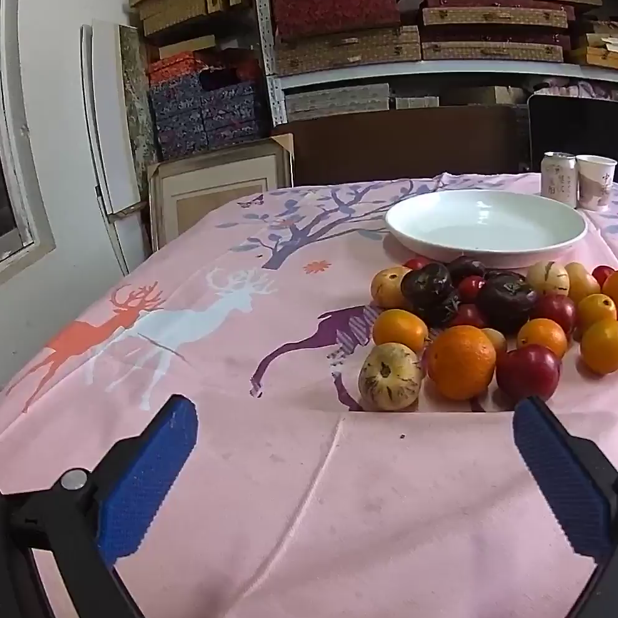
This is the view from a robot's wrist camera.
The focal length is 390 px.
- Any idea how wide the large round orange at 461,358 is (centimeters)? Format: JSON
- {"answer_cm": 4.2}
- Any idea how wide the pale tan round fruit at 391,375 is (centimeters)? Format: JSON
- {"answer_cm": 3.8}
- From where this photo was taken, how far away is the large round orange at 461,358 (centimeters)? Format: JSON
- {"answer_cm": 21.9}
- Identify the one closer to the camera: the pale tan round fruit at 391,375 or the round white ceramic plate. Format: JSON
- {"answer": "pale tan round fruit"}
